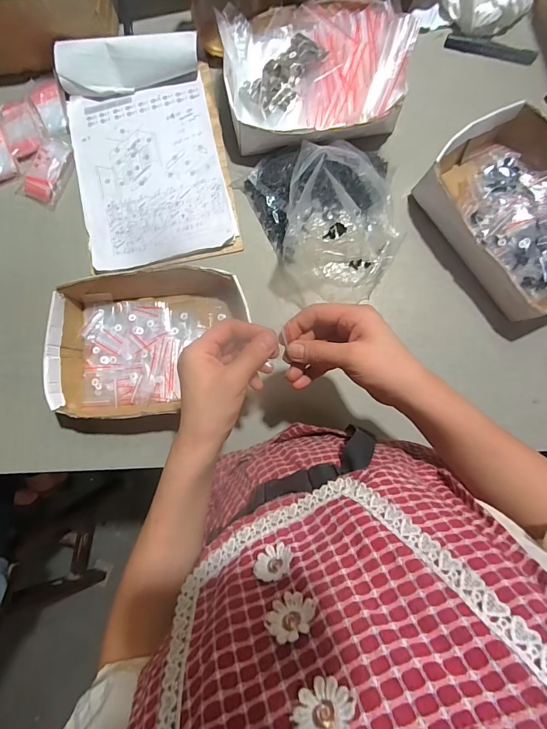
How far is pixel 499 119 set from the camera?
1.599 feet

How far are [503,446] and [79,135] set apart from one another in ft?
2.208

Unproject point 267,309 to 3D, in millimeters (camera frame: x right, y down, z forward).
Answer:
(-10, -81, 513)

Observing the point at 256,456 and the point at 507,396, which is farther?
the point at 507,396

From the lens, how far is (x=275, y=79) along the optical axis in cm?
50.4

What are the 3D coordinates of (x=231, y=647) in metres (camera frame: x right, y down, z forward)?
(-0.024, 0.154, 0.210)

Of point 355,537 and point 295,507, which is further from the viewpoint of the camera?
point 295,507

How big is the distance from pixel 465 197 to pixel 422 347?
0.715ft

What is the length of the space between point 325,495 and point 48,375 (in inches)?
14.33

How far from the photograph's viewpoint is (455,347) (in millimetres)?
531

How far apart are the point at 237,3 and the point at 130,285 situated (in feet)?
1.384

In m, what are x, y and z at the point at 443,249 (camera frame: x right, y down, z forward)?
(0.238, -0.165, 0.522)

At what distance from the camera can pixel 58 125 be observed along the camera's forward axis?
20.66 inches

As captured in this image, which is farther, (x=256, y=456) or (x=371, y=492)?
(x=256, y=456)

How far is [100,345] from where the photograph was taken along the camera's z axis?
1.612 feet

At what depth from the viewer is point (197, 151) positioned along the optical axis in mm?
524

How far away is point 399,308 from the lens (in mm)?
531

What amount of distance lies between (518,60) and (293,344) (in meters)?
0.617

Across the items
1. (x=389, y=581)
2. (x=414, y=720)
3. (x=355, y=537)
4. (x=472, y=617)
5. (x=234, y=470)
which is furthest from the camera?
(x=234, y=470)

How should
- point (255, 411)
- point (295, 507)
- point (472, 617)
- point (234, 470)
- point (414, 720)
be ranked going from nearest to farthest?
point (414, 720) → point (472, 617) → point (295, 507) → point (234, 470) → point (255, 411)

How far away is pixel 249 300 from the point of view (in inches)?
20.25

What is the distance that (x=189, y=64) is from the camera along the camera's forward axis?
20.36 inches

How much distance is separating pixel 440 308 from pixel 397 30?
0.369 m
